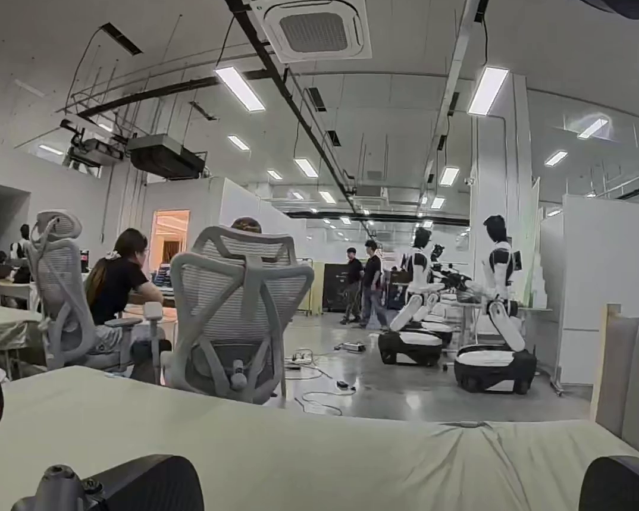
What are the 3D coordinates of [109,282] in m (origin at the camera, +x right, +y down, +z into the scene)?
(-1.156, 0.115, 1.650)

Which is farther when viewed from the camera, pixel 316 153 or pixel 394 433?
pixel 316 153

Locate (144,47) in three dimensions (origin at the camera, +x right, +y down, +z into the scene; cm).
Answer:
(-329.5, -369.4, 494.4)

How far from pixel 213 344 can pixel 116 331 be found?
0.836m

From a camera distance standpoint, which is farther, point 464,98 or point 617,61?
point 464,98

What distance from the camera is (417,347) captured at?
3.318 meters

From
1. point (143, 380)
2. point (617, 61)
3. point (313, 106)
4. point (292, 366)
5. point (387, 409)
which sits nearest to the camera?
point (143, 380)

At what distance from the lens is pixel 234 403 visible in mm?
989

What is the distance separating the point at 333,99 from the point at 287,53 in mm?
3878

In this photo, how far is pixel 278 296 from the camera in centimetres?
117.6

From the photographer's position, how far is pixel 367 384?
2724mm

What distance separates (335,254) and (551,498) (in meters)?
7.564

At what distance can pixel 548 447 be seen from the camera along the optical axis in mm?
600

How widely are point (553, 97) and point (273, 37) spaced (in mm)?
5640

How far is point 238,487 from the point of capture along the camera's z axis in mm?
533

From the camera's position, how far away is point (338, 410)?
2.106m

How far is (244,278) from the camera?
3.537 ft

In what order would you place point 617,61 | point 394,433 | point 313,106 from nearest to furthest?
point 394,433 → point 617,61 → point 313,106

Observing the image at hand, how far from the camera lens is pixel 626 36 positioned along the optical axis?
116.75 inches

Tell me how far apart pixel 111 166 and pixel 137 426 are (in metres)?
7.702

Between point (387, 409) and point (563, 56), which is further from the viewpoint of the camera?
point (563, 56)

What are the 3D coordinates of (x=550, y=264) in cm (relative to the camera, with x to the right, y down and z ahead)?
(221.4, 4.3, 275.5)

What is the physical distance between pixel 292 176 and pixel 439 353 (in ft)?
20.304
